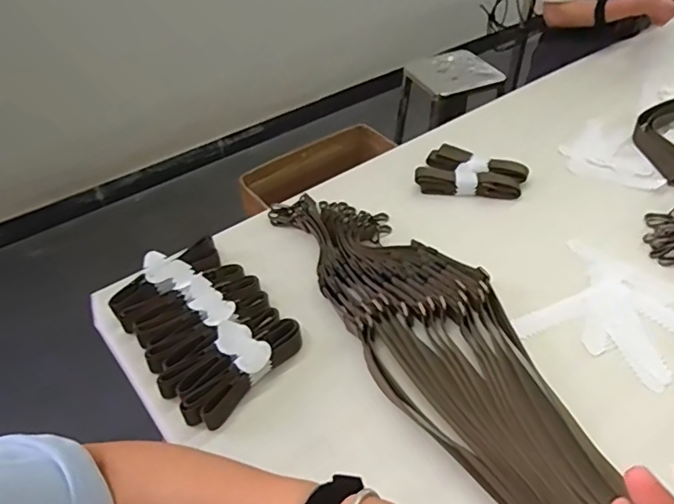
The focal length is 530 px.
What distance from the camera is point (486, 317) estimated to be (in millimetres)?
781

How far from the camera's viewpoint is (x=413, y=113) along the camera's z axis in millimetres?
2308

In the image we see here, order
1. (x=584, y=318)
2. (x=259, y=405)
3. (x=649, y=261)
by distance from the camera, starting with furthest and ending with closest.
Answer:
(x=649, y=261), (x=584, y=318), (x=259, y=405)

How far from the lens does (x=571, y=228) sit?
951mm

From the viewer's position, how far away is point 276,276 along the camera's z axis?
895 mm

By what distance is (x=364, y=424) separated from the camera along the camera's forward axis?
2.307ft

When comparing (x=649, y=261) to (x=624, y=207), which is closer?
(x=649, y=261)

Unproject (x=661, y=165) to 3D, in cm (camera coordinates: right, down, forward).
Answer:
(65.8, -17.5, 106.9)

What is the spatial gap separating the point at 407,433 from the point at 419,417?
0.100 ft

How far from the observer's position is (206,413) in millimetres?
662

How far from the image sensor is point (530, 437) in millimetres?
671

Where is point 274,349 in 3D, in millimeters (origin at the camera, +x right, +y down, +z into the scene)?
(-86, 135, 733)

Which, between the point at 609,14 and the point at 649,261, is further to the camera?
the point at 609,14

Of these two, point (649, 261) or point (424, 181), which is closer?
point (649, 261)

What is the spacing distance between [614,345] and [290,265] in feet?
1.685

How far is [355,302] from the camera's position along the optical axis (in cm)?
80.6

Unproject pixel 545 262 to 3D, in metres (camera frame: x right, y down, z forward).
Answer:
(0.353, 0.018, 0.896)

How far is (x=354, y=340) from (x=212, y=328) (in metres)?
0.207

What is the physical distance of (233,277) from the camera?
83.7 centimetres

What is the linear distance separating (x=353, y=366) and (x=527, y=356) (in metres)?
0.245

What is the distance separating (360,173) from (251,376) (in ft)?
1.809

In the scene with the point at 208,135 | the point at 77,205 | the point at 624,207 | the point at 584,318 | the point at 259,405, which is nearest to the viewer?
the point at 259,405

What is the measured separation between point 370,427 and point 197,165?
85.12 inches
